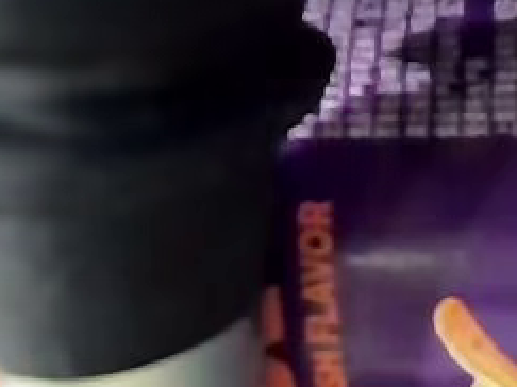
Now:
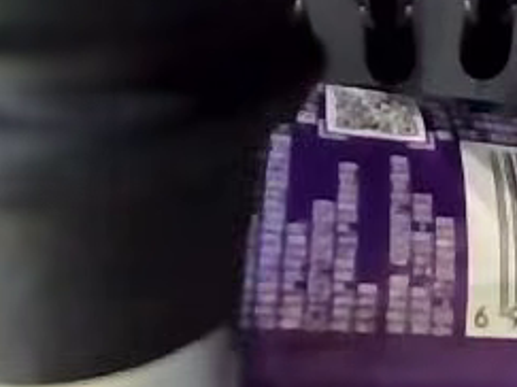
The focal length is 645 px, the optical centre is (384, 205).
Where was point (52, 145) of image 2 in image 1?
on the gripper
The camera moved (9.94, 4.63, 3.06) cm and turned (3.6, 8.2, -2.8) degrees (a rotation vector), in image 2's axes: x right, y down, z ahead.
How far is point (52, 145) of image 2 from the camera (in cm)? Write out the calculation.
Match in image 1: it moves with the camera, so can't triangulate
Estimated depth ≈ 4.8 cm
